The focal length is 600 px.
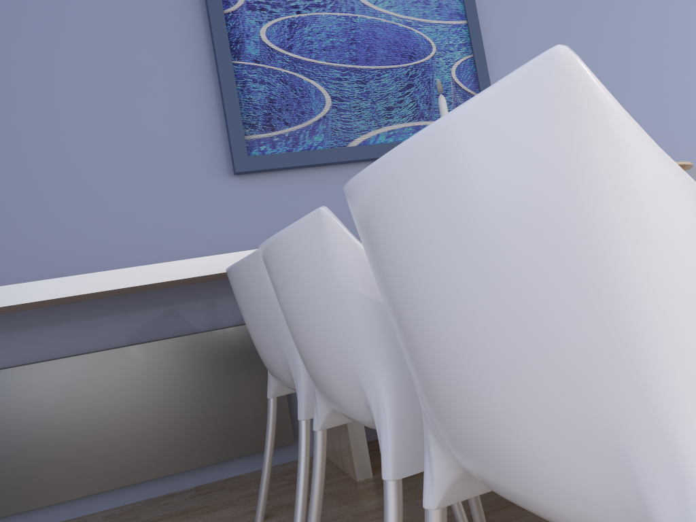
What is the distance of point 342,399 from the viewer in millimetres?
1039

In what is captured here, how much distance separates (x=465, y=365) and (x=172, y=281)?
64.7 inches

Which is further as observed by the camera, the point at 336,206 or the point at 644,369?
the point at 336,206

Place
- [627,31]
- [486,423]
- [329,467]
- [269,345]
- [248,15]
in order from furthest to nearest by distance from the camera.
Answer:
[627,31]
[248,15]
[329,467]
[269,345]
[486,423]

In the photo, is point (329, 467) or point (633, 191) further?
point (329, 467)

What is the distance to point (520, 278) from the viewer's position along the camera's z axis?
0.44m

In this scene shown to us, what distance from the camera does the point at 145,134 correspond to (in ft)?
7.89

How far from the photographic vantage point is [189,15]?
2.50 metres

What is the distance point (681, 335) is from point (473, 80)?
103 inches

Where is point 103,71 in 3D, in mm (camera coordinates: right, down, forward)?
(-965, -750, 2381)

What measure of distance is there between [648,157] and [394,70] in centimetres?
243

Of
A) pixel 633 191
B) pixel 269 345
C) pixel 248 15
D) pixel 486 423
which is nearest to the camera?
pixel 633 191

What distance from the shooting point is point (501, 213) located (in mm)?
436

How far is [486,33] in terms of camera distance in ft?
9.64

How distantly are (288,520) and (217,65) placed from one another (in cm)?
175

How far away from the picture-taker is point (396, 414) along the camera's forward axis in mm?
922

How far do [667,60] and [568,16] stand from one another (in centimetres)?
65

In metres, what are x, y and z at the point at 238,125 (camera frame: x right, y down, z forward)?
(-0.45, -0.55, 2.45)

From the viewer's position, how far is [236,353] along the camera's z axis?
2355 mm

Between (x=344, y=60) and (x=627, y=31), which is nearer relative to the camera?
(x=344, y=60)

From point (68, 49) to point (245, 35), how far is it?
0.69 metres

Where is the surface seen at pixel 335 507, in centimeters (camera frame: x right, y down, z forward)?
(-4, 76, 186)

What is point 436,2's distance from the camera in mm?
2789
